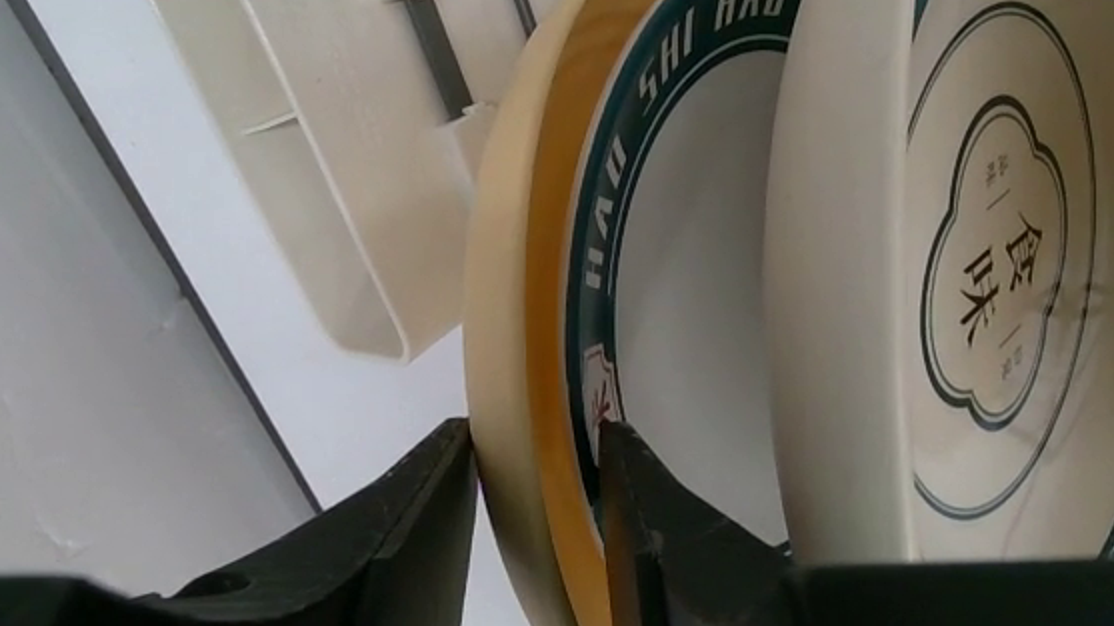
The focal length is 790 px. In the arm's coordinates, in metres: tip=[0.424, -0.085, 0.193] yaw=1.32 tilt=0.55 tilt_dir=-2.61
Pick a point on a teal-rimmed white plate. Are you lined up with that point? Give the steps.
Teal-rimmed white plate: at (699, 297)
Where the gripper would land: (532, 434)
Error right in the image ≈ 0.016 m
Error up in the image ≈ 0.005 m
Image right, in the arm's axes = (cos(yaw), sin(yaw)) = (cos(1.32), sin(1.32)) = (0.248, 0.969)
Image up, in the arm's axes = (-sin(yaw), cos(yaw)) = (-0.969, 0.248)
Move = error right * image right + error up * image up = 0.016 * (0.248, 0.969) + 0.005 * (-0.969, 0.248) = (-0.001, 0.017) m
Goal = tip + move = (0.424, -0.085) + (-0.001, 0.017) = (0.423, -0.068) m
Distance to move = sqrt((-0.001)^2 + 0.017^2) = 0.017 m
Lined up (within 0.02 m)? 0.017 < 0.02, so yes
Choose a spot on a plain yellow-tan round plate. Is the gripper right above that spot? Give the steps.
Plain yellow-tan round plate: at (519, 259)
Where the gripper would land: (532, 434)
Error right in the image ≈ -0.003 m
Error up in the image ≈ 0.033 m
Image right, in the arm's axes = (cos(yaw), sin(yaw)) = (cos(1.32), sin(1.32)) = (0.248, 0.969)
Image up, in the arm's axes = (-sin(yaw), cos(yaw)) = (-0.969, 0.248)
Move = error right * image right + error up * image up = -0.003 * (0.248, 0.969) + 0.033 * (-0.969, 0.248) = (-0.033, 0.005) m
Goal = tip + move = (0.424, -0.085) + (-0.033, 0.005) = (0.391, -0.080) m
Distance to move = sqrt((-0.033)^2 + 0.005^2) = 0.033 m
Lined up (within 0.02 m)? 0.033 >= 0.02, so no
